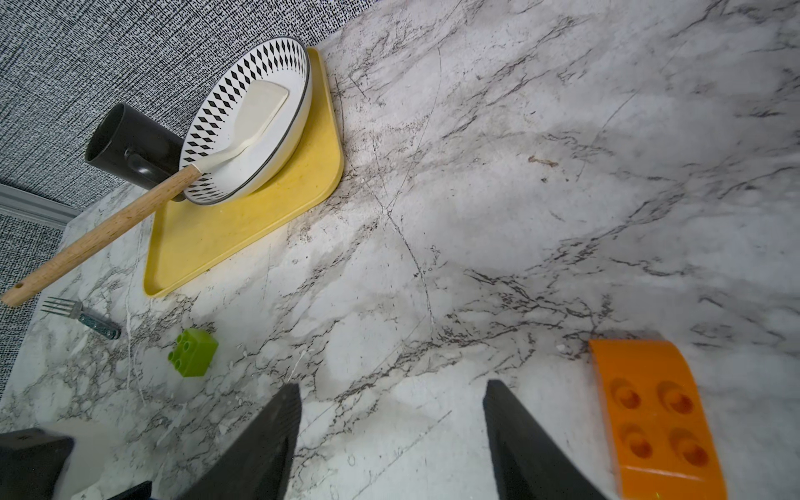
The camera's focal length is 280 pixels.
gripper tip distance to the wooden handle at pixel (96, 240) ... 0.339 meters.
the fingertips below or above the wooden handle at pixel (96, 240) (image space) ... Below.
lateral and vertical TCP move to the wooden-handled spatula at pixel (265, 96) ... Left by 0.162 meters / up by 0.084 meters.
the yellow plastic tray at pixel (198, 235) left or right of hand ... Left.
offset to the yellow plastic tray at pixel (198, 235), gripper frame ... Left by 0.245 meters / down by 0.064 meters / forward by 0.257 meters.
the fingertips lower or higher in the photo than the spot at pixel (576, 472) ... Higher.
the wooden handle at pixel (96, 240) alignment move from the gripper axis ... Left by 0.287 meters / down by 0.032 meters.
